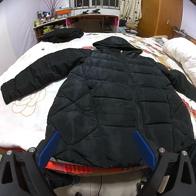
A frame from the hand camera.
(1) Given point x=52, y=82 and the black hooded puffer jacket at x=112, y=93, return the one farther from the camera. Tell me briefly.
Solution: Looks like point x=52, y=82.
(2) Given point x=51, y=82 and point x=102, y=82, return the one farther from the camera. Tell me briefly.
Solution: Looks like point x=51, y=82.
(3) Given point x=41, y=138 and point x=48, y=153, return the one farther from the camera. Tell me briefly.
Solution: Looks like point x=41, y=138.
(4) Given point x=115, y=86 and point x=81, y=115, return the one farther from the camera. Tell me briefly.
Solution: Looks like point x=115, y=86.
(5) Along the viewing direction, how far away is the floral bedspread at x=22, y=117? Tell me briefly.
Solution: It's about 9.4 inches away.
